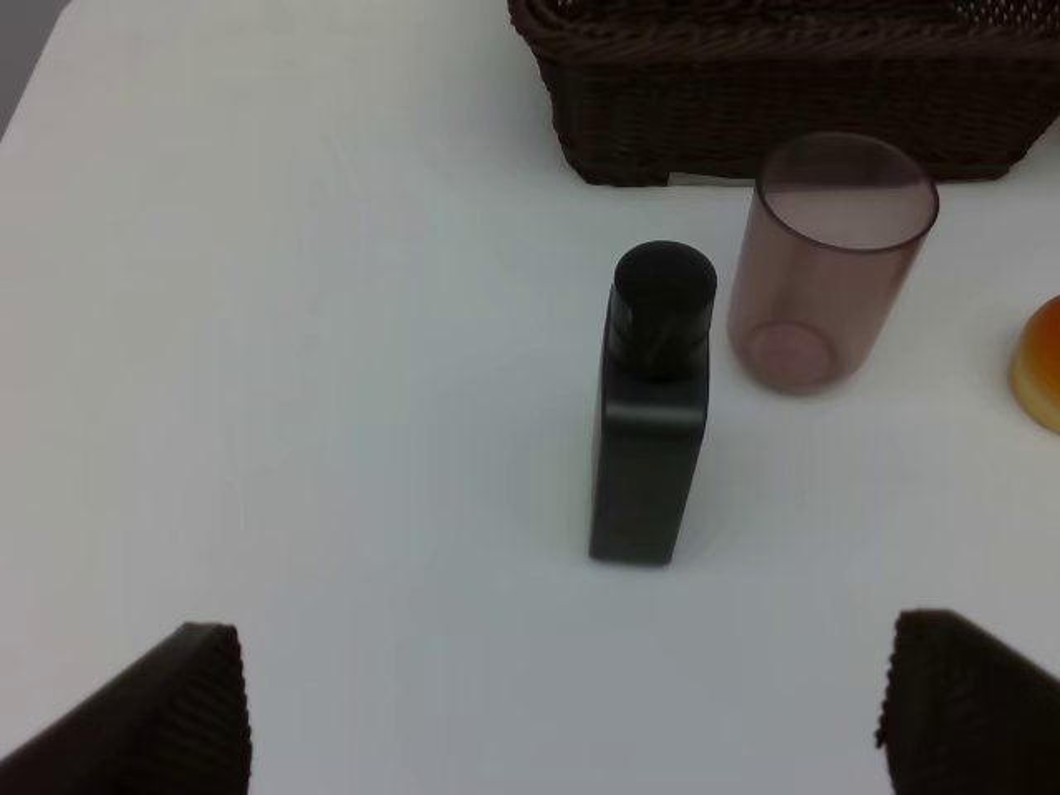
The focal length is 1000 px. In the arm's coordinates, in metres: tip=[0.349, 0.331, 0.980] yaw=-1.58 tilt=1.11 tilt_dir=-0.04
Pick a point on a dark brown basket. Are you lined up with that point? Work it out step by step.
Dark brown basket: at (779, 85)
Spot straight below the gripper: below the image
Offset right in the image ≈ 0.114 m
Offset up in the image ≈ 0.336 m
Image right, in the arm's axes = (cos(yaw), sin(yaw)) = (cos(-1.58), sin(-1.58)) = (-0.009, -1.000)
Image up, in the arm's axes = (-sin(yaw), cos(yaw)) = (1.000, -0.009)
Move = offset right · image right + offset up · image up = 0.114 · (-0.009, -1.000) + 0.336 · (1.000, -0.009) = (0.335, -0.117) m
Goal = tip + move = (0.349, 0.331) + (0.335, -0.117) = (0.684, 0.214) m
Distance to move = √(0.335² + (-0.117)²) = 0.355 m
Lined up (within 0.02 m)? 0.355 ≥ 0.02, so no
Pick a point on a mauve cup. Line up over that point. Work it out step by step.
Mauve cup: at (828, 255)
Spot straight below the gripper: below the image
Offset right in the image ≈ 0.110 m
Offset up in the image ≈ 0.216 m
Image right, in the arm's axes = (cos(yaw), sin(yaw)) = (cos(-1.58), sin(-1.58)) = (-0.009, -1.000)
Image up, in the arm's axes = (-sin(yaw), cos(yaw)) = (1.000, -0.009)
Move = offset right · image right + offset up · image up = 0.110 · (-0.009, -1.000) + 0.216 · (1.000, -0.009) = (0.215, -0.112) m
Goal = tip + move = (0.349, 0.331) + (0.215, -0.112) = (0.564, 0.219) m
Distance to move = √(0.215² + (-0.112)²) = 0.242 m
Lined up already (within 0.02 m)? 0.242 ≥ 0.02, so no
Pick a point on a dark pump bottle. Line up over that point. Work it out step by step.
Dark pump bottle: at (655, 406)
Spot straight below the gripper: below the image
Offset right in the image ≈ 0.042 m
Offset up in the image ≈ 0.144 m
Image right, in the arm's axes = (cos(yaw), sin(yaw)) = (cos(-1.58), sin(-1.58)) = (-0.009, -1.000)
Image up, in the arm's axes = (-sin(yaw), cos(yaw)) = (1.000, -0.009)
Move = offset right · image right + offset up · image up = 0.042 · (-0.009, -1.000) + 0.144 · (1.000, -0.009) = (0.144, -0.043) m
Goal = tip + move = (0.349, 0.331) + (0.144, -0.043) = (0.493, 0.288) m
Distance to move = √(0.144² + (-0.043)²) = 0.150 m
Lined up already (within 0.02 m)? 0.150 ≥ 0.02, so no
